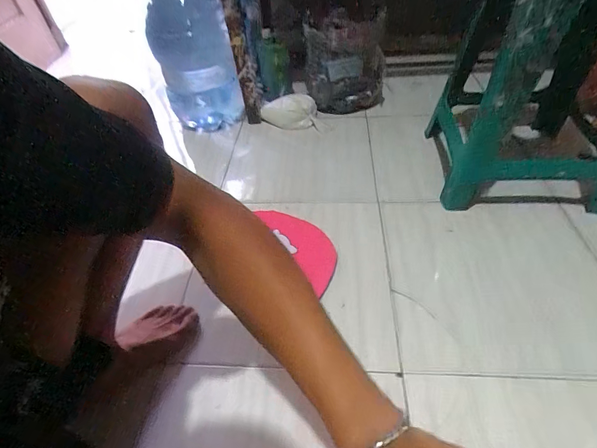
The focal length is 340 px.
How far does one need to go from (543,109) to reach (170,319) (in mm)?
1028

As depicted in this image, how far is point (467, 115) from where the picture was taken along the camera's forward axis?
40.23 inches

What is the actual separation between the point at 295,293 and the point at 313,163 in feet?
2.493

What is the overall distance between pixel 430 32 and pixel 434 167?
0.416 m

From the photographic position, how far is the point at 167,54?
3.071 feet

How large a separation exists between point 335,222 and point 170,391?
0.468 m

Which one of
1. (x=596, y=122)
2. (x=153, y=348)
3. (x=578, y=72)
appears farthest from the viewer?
(x=596, y=122)

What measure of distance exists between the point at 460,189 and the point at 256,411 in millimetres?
636

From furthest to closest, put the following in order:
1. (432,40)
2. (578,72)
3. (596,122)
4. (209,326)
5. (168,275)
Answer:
1. (432,40)
2. (596,122)
3. (578,72)
4. (168,275)
5. (209,326)

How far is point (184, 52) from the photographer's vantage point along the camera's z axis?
94.5 cm

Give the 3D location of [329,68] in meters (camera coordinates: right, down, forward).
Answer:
(0.088, -0.440, 0.964)

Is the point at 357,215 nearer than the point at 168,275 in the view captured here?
No

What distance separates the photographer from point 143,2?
234.6 centimetres

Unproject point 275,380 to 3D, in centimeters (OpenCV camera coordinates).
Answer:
(-3.6, 24.8, 54.1)

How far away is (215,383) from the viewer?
548 mm

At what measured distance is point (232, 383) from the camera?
546mm

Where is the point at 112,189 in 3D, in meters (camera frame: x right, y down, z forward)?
(-0.151, -0.028, 0.276)

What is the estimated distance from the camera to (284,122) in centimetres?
106.2

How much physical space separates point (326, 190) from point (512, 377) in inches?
24.84

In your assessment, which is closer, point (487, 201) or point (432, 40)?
point (487, 201)

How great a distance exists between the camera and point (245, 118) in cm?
109.2

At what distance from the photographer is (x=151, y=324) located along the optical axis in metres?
0.589

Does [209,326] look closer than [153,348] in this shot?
No
